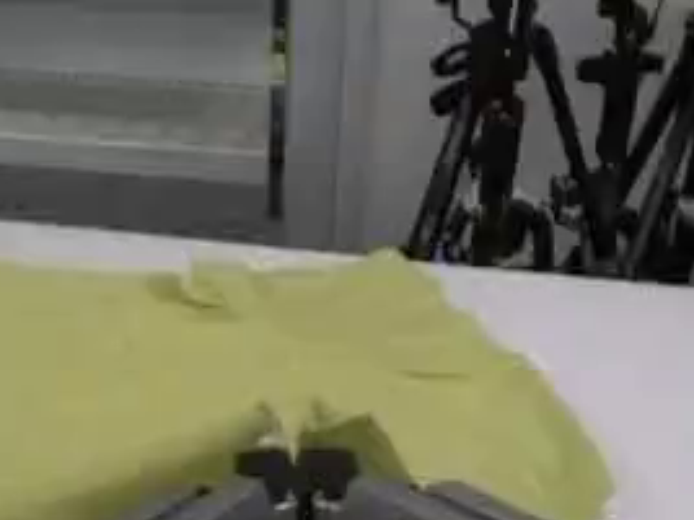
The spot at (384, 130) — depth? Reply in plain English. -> Roughly 154.8 cm from the viewpoint.
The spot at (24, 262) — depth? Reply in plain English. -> Roughly 54.8 cm from the viewpoint.
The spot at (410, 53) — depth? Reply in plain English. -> Roughly 151.3 cm from the viewpoint.
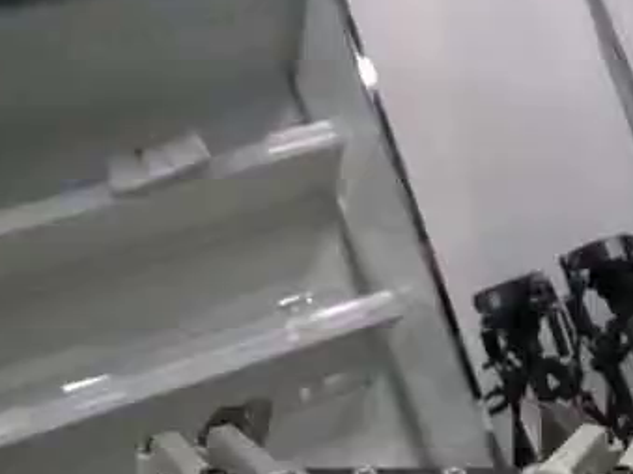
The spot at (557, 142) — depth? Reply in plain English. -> Roughly 185.9 cm from the viewpoint.
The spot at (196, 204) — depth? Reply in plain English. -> Roughly 125.5 cm from the viewpoint.
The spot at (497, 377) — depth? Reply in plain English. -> Roughly 134.3 cm from the viewpoint.
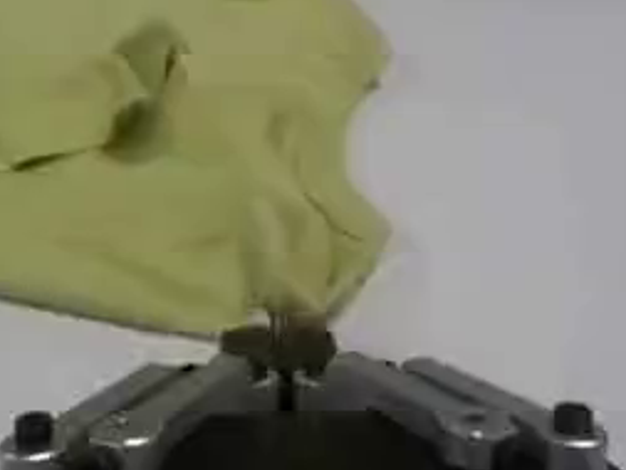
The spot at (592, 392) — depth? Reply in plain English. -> Roughly 23.6 cm from the viewpoint.
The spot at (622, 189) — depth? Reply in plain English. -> Roughly 32.1 cm from the viewpoint.
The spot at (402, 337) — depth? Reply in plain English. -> Roughly 24.6 cm from the viewpoint.
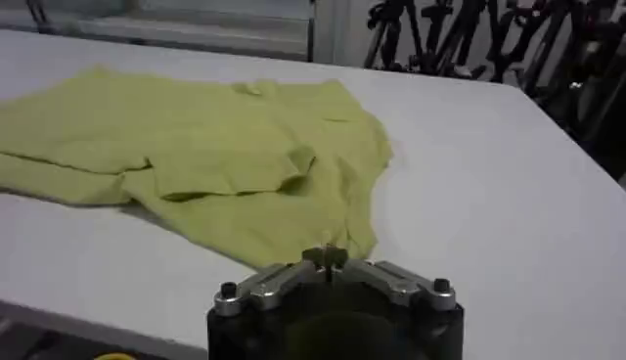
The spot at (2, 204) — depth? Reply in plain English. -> Roughly 27.8 cm from the viewpoint.
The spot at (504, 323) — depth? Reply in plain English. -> Roughly 20.9 cm from the viewpoint.
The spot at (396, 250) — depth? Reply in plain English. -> Roughly 25.7 cm from the viewpoint.
